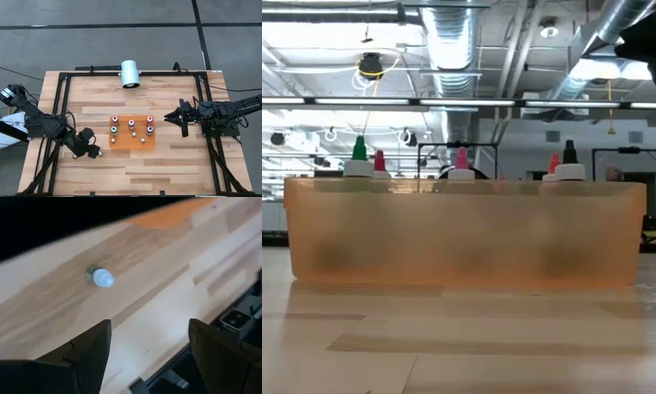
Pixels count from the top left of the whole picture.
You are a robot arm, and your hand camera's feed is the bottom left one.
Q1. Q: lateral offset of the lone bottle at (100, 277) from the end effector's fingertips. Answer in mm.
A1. left 44 mm

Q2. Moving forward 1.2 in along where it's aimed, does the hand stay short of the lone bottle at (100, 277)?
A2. yep

